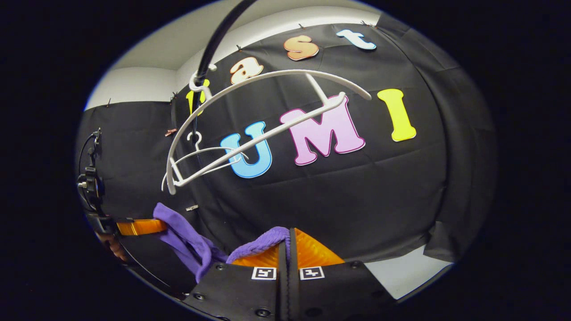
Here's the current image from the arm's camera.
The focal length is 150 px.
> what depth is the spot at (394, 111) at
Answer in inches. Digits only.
19.5
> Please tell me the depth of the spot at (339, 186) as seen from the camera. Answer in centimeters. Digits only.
63.6
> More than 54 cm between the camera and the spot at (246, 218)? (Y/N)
Y
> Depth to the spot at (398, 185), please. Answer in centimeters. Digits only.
55.1
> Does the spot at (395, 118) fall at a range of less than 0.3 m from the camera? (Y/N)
N
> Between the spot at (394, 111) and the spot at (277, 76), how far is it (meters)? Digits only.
0.623
